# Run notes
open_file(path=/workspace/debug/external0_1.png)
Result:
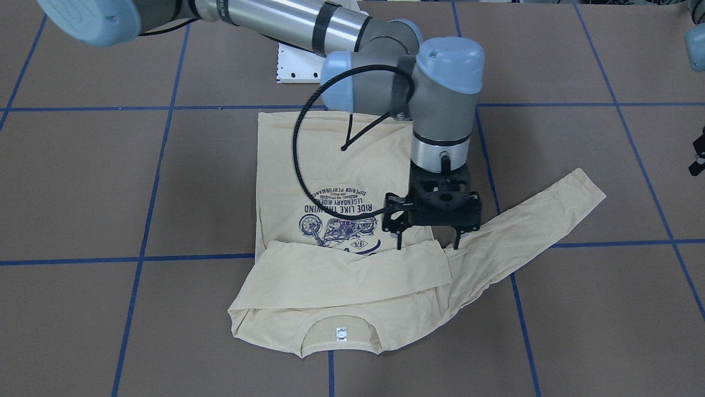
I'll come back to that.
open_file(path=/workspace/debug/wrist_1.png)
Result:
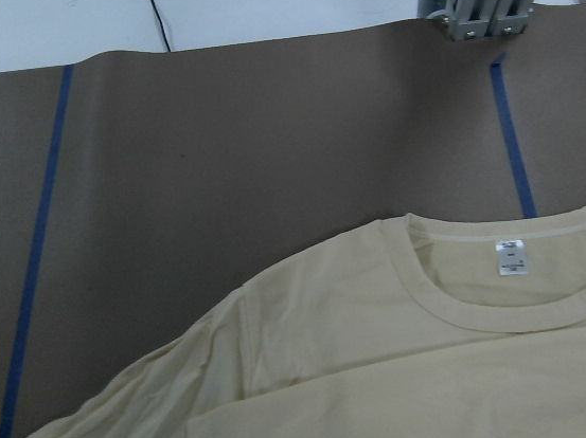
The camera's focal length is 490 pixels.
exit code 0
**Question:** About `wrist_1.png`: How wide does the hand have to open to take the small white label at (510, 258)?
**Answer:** about 0.020 m

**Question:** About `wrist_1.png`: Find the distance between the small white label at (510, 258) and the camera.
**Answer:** about 0.364 m

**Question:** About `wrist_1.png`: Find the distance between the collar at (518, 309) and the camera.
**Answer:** about 0.350 m

